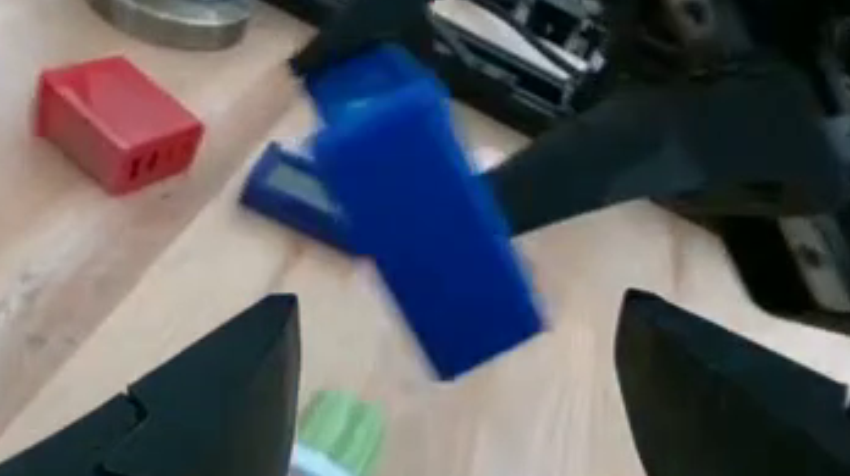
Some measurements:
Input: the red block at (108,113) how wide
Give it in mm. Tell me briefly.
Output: 66 mm wide.
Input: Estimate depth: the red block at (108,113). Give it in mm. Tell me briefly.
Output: 322 mm from the camera.
